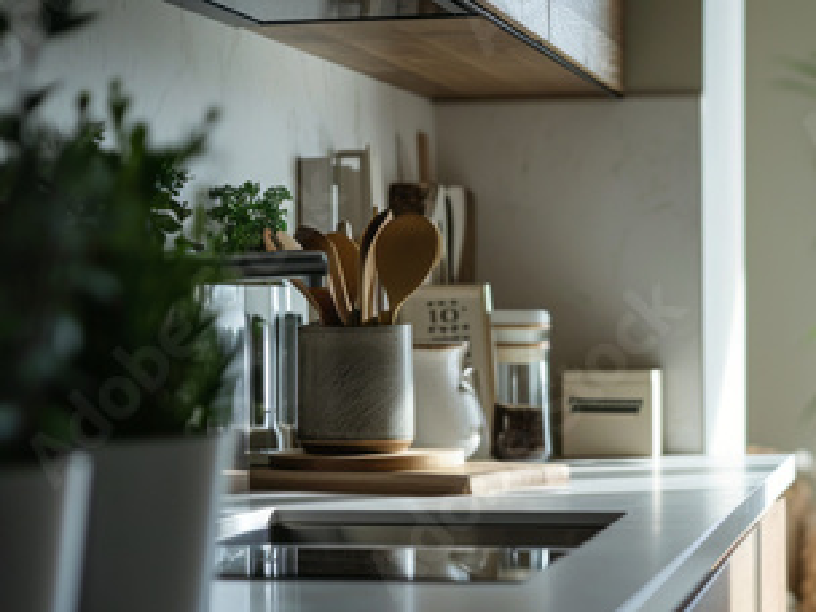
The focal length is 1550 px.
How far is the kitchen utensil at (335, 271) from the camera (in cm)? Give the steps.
Endpoints: (304, 227), (352, 324)
True span: about 12.6 cm
Span in the image = sqrt((352 - 304)^2 + (324 - 227)^2) = 108 px
Depth = focal length * true span / span in the image = 1550 * 12.6 / 108 = 180.8 cm
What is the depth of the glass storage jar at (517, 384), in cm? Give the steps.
Endpoints: (521, 309), (521, 461)
True span: about 21.6 cm
Span in the image = 461 - 309 = 152 px
Depth = focal length * true span / span in the image = 1550 * 21.6 / 152 = 220.3 cm
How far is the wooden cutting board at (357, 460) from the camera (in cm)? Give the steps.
Endpoints: (267, 462), (466, 459)
True span: about 23.4 cm
Span in the image = sqrt((466 - 267)^2 + (462 - 459)^2) = 199 px
Depth = focal length * true span / span in the image = 1550 * 23.4 / 199 = 182.3 cm
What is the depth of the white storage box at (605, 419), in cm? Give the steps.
Endpoints: (559, 413), (662, 413)
True span: about 15.9 cm
Span in the image = 662 - 559 = 103 px
Depth = focal length * true span / span in the image = 1550 * 15.9 / 103 = 239.3 cm
